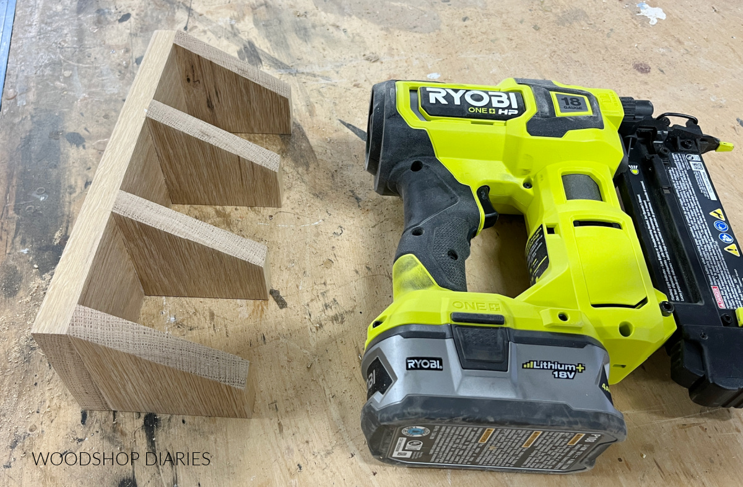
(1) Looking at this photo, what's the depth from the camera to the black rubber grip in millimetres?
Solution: 425 millimetres
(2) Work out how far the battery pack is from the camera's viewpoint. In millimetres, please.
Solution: 349 millimetres
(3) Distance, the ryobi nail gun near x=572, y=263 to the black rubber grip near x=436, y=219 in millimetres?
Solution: 78 millimetres
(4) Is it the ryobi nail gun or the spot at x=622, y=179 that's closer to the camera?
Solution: The ryobi nail gun
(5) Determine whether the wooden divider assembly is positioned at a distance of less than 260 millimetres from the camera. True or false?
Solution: False
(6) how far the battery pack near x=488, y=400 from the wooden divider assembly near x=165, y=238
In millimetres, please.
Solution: 183 millimetres
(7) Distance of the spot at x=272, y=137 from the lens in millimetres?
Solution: 519 millimetres
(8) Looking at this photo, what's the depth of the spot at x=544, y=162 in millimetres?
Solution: 440 millimetres
